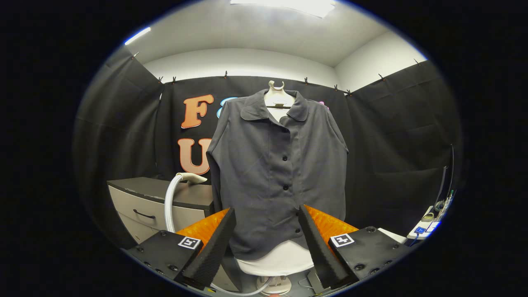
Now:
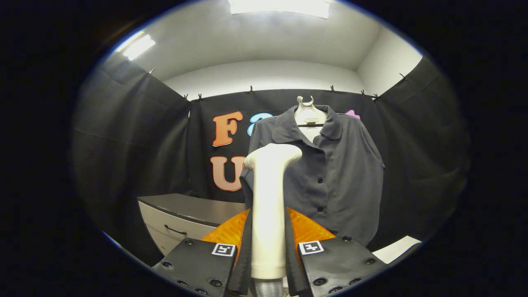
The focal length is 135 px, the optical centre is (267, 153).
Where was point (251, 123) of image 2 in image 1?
[221, 106]
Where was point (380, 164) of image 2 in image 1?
[344, 148]
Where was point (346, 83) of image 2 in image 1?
[321, 77]
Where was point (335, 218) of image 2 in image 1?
[301, 198]
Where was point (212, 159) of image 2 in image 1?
[179, 141]
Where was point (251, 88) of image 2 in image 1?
[226, 73]
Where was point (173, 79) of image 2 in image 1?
[152, 62]
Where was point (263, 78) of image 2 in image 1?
[239, 66]
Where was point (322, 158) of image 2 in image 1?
[287, 137]
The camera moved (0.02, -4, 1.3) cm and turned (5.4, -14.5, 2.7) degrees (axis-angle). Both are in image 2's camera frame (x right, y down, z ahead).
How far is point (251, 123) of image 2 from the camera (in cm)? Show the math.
In image 1: (221, 106)
Lens distortion: too large to triangulate
Depth by eye ≈ 111.3 cm
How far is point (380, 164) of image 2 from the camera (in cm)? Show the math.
In image 1: (344, 148)
Lens distortion: too large to triangulate
Depth by eye ≈ 30.7 cm
